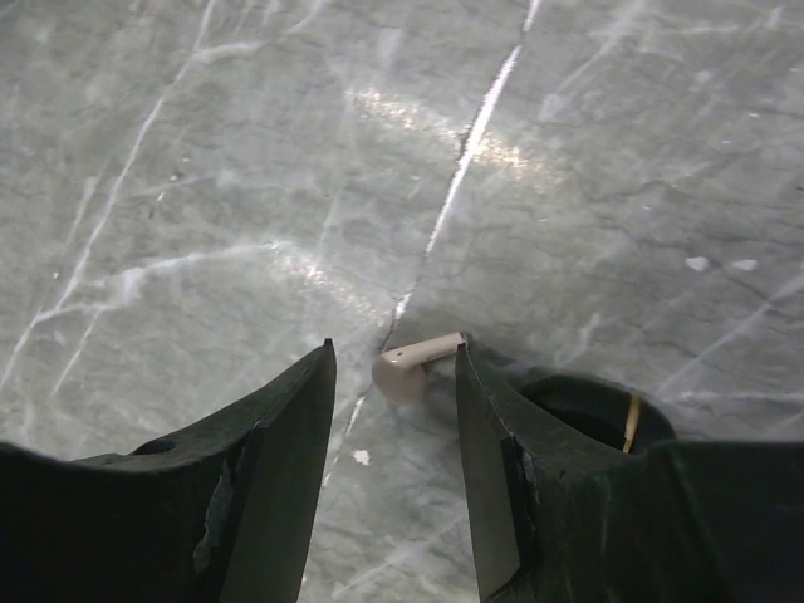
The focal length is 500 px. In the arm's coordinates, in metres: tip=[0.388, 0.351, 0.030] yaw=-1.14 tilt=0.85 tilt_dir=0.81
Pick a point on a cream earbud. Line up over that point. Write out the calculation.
Cream earbud: at (397, 373)
Spot straight below the gripper: (400, 356)
Gap right in the picture ≈ 0.000 m
Gap up in the picture ≈ -0.005 m
Picture right, in the arm's axes = (cos(yaw), sin(yaw)) = (cos(-1.14), sin(-1.14)) = (0.418, -0.909)
Picture up, in the arm's axes = (-sin(yaw), cos(yaw)) = (0.909, 0.418)
Move = gap right × picture right + gap up × picture up = 0.000 × (0.418, -0.909) + (-0.005) × (0.909, 0.418) = (-0.005, -0.002) m
Goal = tip + move = (0.388, 0.351) + (-0.005, -0.002) = (0.383, 0.349) m
Length of the move = √((-0.005)² + (-0.002)²) = 0.005 m
Lined up before moving (within 0.02 m)? 0.005 < 0.02, so yes
